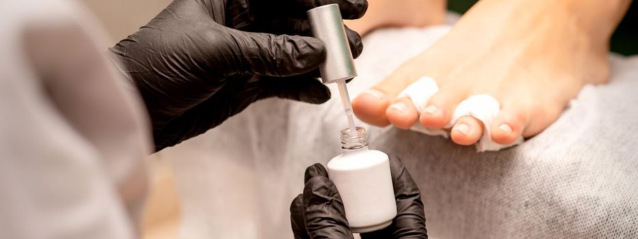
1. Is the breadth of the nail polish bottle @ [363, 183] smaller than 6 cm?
yes
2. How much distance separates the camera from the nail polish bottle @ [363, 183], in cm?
46.1 cm
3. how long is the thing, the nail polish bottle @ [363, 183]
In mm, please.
56 mm
